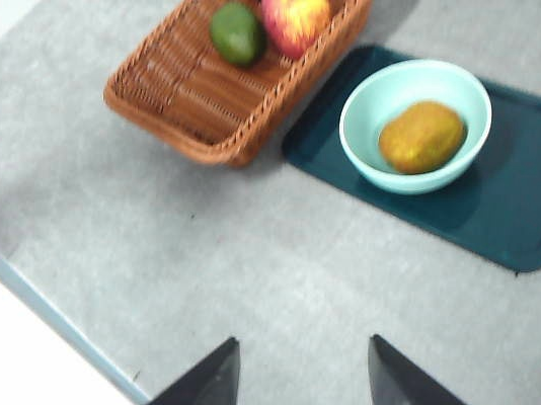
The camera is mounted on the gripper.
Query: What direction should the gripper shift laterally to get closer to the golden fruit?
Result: right
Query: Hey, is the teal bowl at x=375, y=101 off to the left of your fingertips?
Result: no
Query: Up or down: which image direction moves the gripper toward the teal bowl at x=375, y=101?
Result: up
